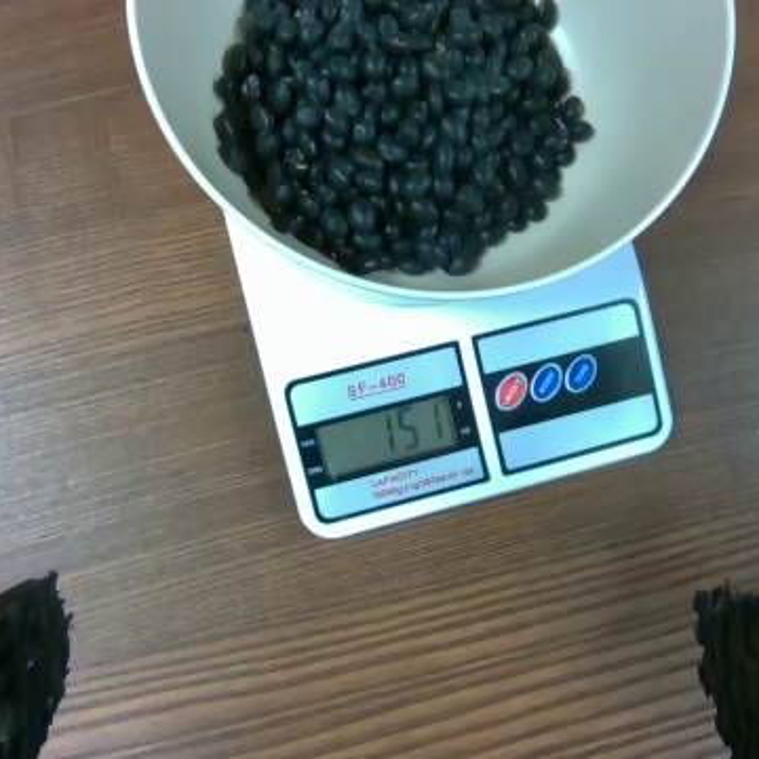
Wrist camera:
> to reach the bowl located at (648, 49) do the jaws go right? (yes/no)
Yes
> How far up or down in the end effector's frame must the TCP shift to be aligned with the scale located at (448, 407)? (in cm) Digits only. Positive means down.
5.2
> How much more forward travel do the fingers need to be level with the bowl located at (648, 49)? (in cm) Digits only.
17.9
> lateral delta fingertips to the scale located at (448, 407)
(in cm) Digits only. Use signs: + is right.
1.8
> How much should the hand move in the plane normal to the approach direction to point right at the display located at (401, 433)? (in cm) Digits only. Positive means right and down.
[0.1, 6.1]
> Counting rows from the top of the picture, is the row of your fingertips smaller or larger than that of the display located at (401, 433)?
Larger
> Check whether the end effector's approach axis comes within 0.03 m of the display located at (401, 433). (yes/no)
No
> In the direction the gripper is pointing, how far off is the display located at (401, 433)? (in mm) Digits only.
155
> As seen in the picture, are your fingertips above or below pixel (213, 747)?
Above
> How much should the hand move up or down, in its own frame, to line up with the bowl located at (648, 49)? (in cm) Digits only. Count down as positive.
-7.2
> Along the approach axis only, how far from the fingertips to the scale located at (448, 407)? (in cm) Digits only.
16.0
